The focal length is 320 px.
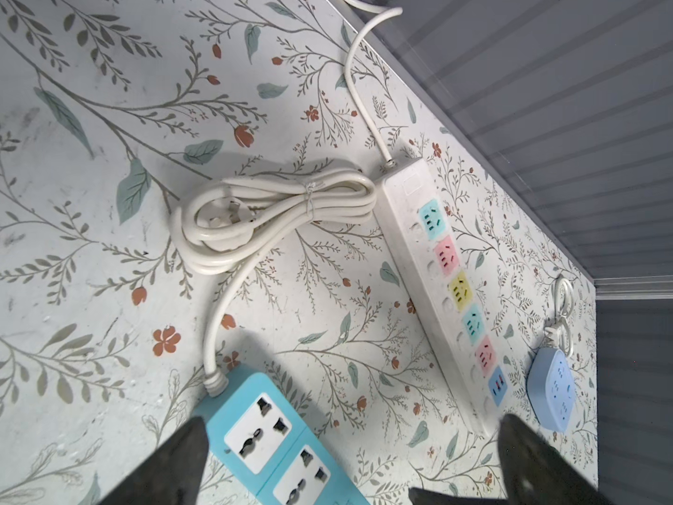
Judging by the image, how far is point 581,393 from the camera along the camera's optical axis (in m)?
0.59

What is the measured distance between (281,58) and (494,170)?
0.39 metres

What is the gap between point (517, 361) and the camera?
0.47 m

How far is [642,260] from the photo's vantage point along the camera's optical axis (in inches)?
25.33

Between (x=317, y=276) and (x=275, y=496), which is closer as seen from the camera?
(x=275, y=496)

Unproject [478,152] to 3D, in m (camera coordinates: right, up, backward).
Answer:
(0.227, 0.149, -0.494)

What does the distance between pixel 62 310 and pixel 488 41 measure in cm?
45.3

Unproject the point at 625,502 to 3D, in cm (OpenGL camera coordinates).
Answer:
(58.7, -47.4, -61.0)

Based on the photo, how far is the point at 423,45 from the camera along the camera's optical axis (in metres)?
0.38

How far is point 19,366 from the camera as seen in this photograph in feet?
0.56

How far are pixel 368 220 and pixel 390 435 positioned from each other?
199mm

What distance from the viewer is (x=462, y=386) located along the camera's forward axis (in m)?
0.34

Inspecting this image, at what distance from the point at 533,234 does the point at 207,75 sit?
55.3cm

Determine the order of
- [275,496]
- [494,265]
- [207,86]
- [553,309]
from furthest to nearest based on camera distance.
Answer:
[553,309]
[494,265]
[207,86]
[275,496]

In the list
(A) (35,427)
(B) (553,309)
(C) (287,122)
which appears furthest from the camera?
(B) (553,309)

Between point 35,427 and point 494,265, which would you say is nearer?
point 35,427

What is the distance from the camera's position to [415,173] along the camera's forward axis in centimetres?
32.9

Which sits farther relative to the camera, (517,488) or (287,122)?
(287,122)

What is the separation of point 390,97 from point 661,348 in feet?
2.62

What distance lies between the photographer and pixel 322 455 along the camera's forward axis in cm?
23.2

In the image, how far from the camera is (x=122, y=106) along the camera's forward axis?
0.21m

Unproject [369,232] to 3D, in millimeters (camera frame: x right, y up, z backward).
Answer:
(35, 19, -323)

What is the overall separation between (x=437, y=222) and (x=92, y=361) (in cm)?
30.7
